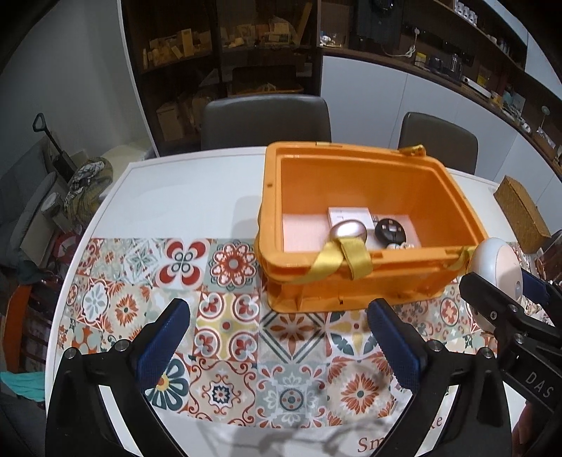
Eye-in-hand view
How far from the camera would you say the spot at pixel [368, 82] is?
66.6 cm.
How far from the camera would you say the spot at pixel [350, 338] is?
26.4 cm.
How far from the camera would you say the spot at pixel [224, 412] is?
20.6 cm.
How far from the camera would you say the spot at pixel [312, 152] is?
28.3 cm.
